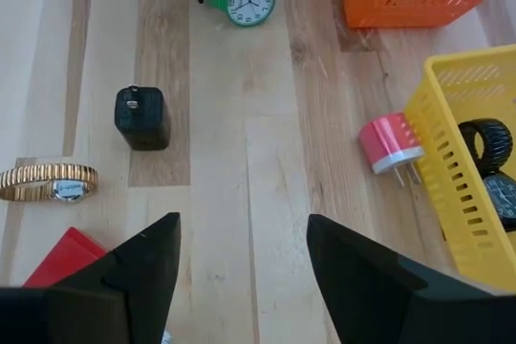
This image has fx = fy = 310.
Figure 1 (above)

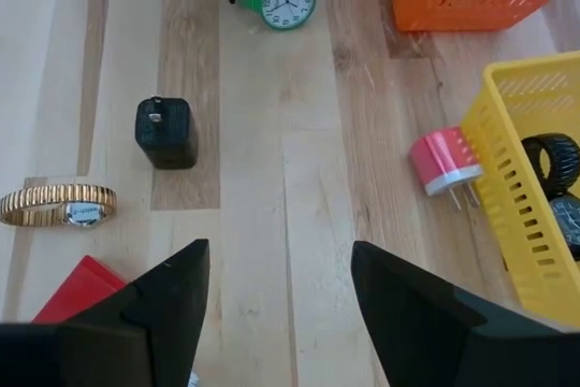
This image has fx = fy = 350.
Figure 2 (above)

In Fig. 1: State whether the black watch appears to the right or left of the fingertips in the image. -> right
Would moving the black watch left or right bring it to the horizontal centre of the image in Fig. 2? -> left
